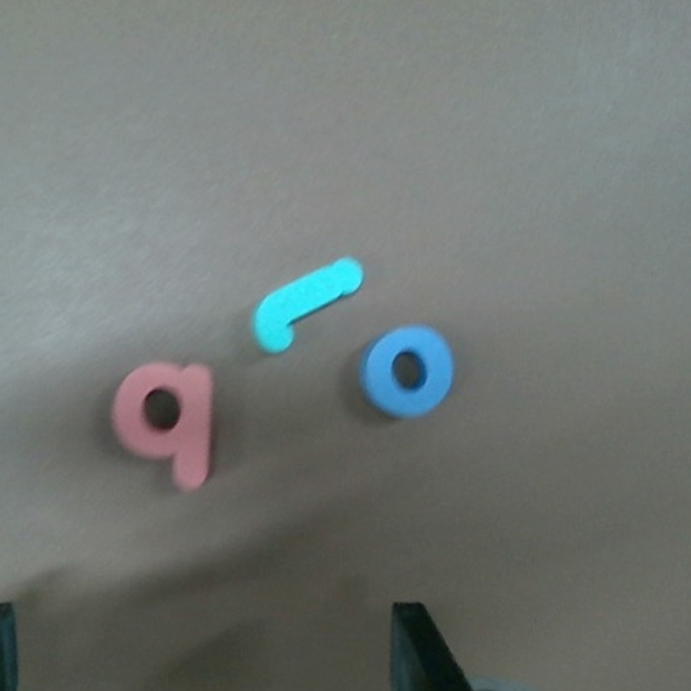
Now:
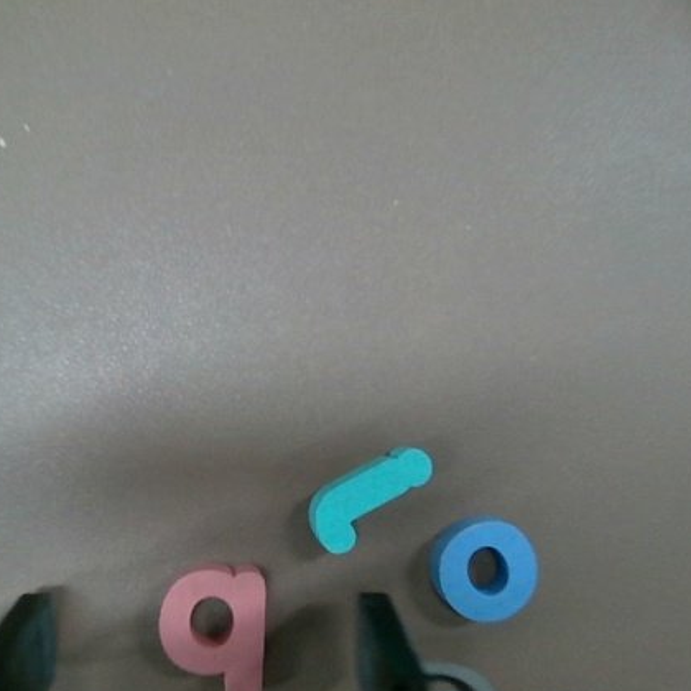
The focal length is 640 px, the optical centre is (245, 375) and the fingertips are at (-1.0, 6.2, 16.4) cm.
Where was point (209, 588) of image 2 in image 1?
[160, 379]
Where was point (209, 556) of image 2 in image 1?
[160, 355]
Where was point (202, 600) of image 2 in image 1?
[153, 390]
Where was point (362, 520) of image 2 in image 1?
[299, 321]
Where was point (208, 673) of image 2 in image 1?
[159, 456]
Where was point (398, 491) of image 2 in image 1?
[332, 295]
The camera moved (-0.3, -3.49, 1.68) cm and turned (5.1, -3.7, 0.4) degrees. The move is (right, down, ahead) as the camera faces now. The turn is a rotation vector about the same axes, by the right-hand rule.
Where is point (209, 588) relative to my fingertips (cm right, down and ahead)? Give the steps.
Same point in image 1: (160, 379)
Lens distortion: small
With the camera's turn undone = (160, 379) rotated by (-5.1, 3.7, -0.4) degrees = (202, 436)
Disparity in y = 436 - 588 = -152 px
Pixels from centre = 436 - 375 = 61 px
Depth = (focal length * move down - pixels from centre * move ahead) / disparity = (640 * (-3.49) - 61 * 1.68) / (-152) = (-2233.6 - 102.48) / (-152) = -2336.08 / (-152) = 15.4 cm
Right of the camera = (x - centre x) * depth / focal length = (209 - 245) * 15.4 / 640 = -0.9 cm
Down from the camera = (y - centre y) * depth / focal length = (588 - 375) * 15.4 / 640 = 5.1 cm
From the fingertips = (right, down, depth) - fingertips = (-0.9, 5.1, 15.4) - (-1.0, 6.2, 16.4) = (0.1, -1.1, -1.0) cm
Between the fingers? maybe
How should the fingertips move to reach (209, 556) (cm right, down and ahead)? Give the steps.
Same point in image 1: (160, 355)
Lens distortion: small
With the camera's turn undone = (160, 355) rotated by (-5.1, 3.7, -0.4) degrees = (202, 412)
Disparity in y = 412 - 556 = -144 px
Pixels from centre = 412 - 375 = 37 px
Depth = (focal length * move down - pixels from centre * move ahead) / disparity = (640 * (-3.49) - 37 * 1.68) / (-144) = (-2233.6 - 62.16) / (-144) = -2295.76 / (-144) = 15.9 cm
Right of the camera = (x - centre x) * depth / focal length = (209 - 245) * 15.9 / 640 = -0.9 cm
Down from the camera = (y - centre y) * depth / focal length = (556 - 375) * 15.9 / 640 = 4.5 cm
From the fingertips = (right, down, depth) - fingertips = (-0.9, 4.5, 15.9) - (-1.0, 6.2, 16.4) = (0.1, -1.7, -0.5) cm
Between the fingers? maybe
